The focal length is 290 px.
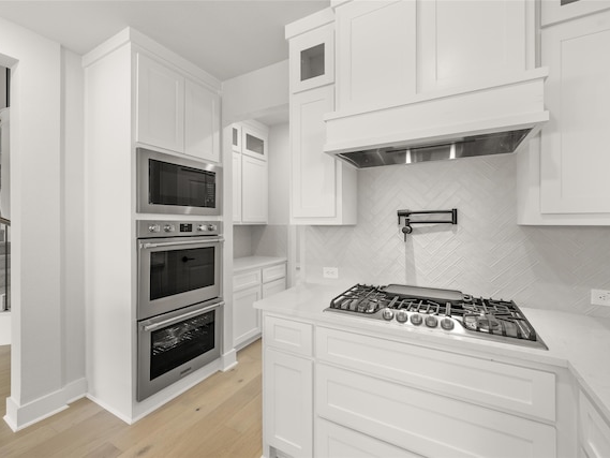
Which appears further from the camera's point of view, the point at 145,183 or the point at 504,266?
the point at 145,183

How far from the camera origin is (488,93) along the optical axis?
4.23 feet

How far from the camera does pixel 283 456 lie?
5.71 feet

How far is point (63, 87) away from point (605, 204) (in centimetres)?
346

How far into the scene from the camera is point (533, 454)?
1092 mm

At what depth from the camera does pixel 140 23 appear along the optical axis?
2.01m

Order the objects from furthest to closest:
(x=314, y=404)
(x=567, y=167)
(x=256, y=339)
(x=256, y=339), (x=314, y=404), (x=567, y=167)

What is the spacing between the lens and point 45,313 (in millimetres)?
2128

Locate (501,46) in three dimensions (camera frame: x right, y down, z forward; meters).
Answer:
(0.90, -0.84, 1.35)

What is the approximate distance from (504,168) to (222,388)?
2.66 metres

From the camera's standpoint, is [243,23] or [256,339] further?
[256,339]

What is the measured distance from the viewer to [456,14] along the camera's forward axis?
1.43 metres

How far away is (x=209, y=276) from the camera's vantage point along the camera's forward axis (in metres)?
2.67

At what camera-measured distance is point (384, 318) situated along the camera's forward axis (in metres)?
1.40

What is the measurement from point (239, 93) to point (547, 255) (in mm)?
2649

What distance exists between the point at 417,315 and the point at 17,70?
9.88 ft

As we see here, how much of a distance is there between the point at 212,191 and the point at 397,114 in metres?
1.82

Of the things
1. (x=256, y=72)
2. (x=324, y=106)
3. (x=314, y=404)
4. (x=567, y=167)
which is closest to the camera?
(x=567, y=167)

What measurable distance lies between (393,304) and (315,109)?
1286 millimetres

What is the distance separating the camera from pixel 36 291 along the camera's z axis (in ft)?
6.85

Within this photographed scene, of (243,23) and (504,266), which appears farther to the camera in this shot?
(243,23)

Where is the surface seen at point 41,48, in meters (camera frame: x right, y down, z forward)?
(-1.92, -1.31, 2.11)

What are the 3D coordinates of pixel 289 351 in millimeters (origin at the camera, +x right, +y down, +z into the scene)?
(-84, 678, 1618)
